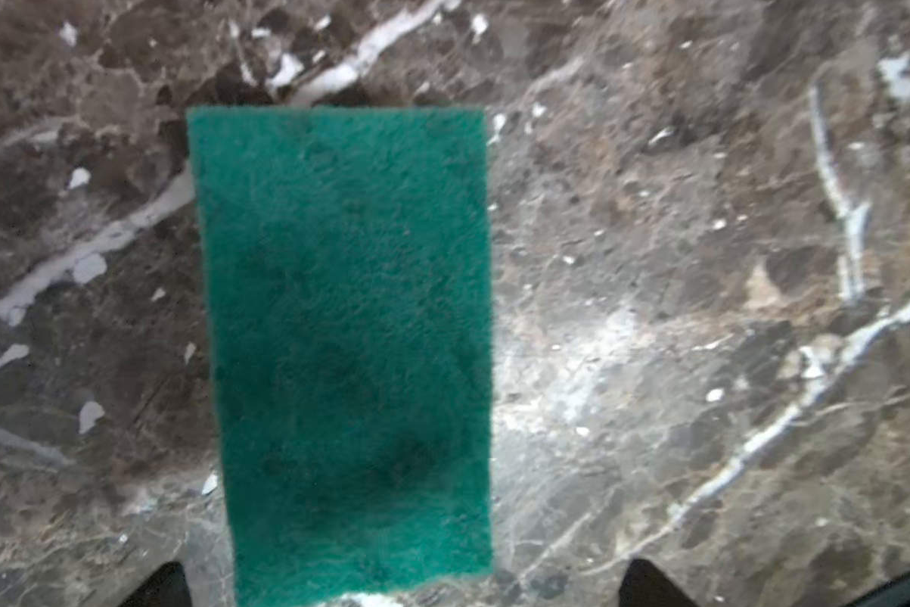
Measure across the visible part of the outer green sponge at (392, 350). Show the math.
Actual size ≈ 6.8 cm
Edge pixels: (213, 365), (490, 343)
Apparent size = sqrt((490 - 213)^2 + (365 - 343)^2) = 278 px
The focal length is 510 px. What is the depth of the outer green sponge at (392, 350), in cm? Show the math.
Distance from the camera = focal length * actual size / apparent size = 510 * 6.8 / 278 = 12.5 cm
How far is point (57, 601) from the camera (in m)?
0.136
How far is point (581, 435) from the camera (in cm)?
16.2
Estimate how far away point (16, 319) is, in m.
0.126
